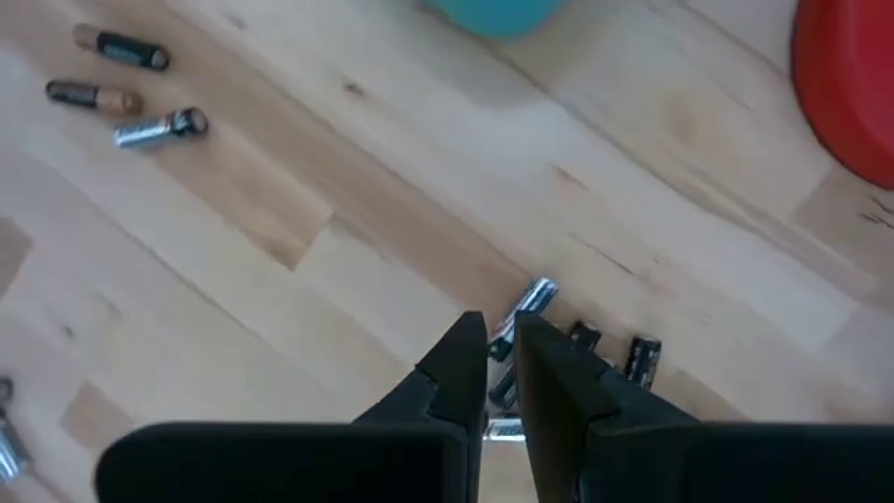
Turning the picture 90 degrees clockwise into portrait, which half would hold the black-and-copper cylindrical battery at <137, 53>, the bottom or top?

top

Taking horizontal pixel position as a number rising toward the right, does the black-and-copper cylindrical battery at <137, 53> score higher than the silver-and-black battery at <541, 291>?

no

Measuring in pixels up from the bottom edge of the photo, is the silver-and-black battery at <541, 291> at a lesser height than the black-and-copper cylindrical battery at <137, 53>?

yes

